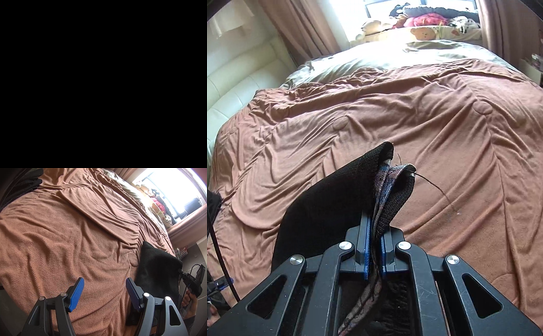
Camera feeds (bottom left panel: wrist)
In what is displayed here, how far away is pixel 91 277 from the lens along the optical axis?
0.149m

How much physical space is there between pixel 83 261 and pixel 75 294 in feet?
0.273

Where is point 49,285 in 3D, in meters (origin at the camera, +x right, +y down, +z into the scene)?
(-0.088, 0.045, 0.102)

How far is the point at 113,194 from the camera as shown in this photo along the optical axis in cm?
40.2

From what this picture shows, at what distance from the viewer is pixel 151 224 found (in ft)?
1.657

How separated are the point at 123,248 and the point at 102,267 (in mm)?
100

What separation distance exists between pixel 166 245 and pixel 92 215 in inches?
29.78

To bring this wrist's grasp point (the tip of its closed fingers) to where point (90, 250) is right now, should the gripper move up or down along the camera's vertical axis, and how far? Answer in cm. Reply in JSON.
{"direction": "up", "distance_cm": 5.0}

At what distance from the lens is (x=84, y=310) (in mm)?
113

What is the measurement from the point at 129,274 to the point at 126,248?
79 millimetres

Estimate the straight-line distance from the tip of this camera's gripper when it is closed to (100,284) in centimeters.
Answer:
3.0

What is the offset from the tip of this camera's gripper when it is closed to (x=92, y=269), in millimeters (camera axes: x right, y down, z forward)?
(-22, -11, 24)

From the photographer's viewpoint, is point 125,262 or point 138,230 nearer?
point 125,262

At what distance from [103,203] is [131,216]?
193mm

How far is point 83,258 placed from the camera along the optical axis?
6.09 inches

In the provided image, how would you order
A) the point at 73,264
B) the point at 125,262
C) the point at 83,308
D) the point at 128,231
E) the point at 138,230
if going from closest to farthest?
the point at 83,308 < the point at 73,264 < the point at 125,262 < the point at 128,231 < the point at 138,230

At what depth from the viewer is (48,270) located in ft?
0.362

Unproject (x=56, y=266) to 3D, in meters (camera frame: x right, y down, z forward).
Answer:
(-0.082, 0.016, 0.121)

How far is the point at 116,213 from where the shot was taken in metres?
0.322

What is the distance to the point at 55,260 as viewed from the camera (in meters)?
0.123

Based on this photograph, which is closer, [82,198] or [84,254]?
[84,254]

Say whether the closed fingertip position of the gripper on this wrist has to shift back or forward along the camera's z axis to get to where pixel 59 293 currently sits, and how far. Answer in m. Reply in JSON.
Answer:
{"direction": "back", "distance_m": 0.025}

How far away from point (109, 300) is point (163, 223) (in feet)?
5.943

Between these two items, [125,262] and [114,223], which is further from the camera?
[114,223]

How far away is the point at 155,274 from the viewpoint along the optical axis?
21.4 cm

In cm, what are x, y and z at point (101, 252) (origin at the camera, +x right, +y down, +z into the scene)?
(-0.5, -1.2, 18.8)

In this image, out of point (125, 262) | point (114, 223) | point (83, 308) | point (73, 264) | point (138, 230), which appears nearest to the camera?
point (83, 308)
